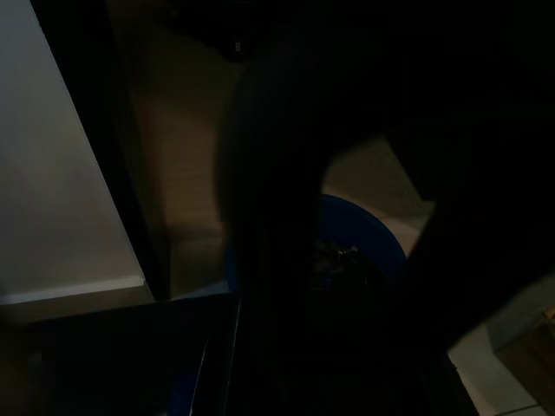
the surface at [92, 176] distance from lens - 42.4 cm
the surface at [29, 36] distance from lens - 29.7 cm
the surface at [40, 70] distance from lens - 31.9 cm
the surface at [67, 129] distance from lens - 36.9 cm
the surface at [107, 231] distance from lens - 51.3 cm
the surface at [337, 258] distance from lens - 57.5 cm
